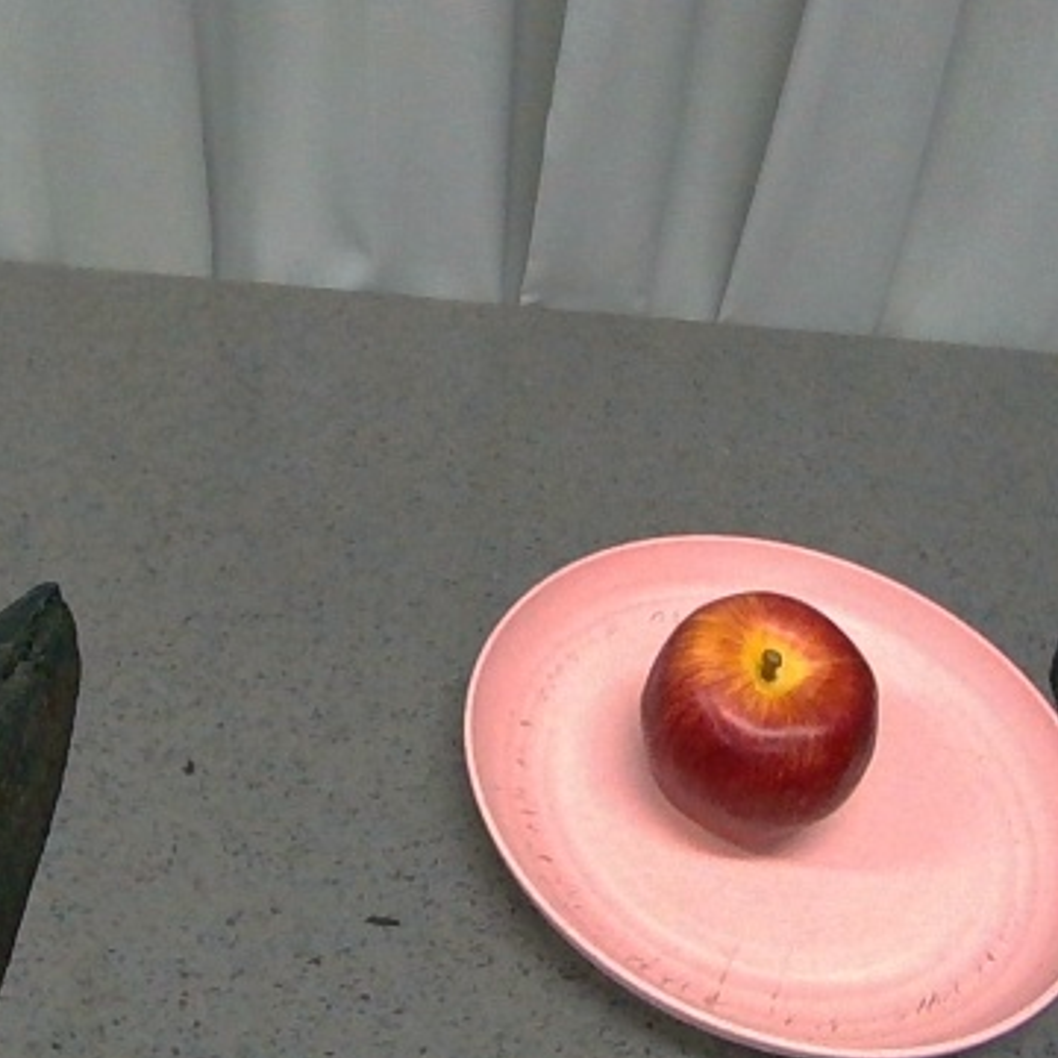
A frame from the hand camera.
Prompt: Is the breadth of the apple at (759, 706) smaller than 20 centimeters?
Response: Yes

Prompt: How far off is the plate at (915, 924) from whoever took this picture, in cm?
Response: I'd say 38.9 centimeters.

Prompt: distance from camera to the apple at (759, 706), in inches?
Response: The camera is 14.9 inches from the apple at (759, 706).

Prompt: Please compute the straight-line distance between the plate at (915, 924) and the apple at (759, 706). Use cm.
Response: Roughly 9.4 centimeters.

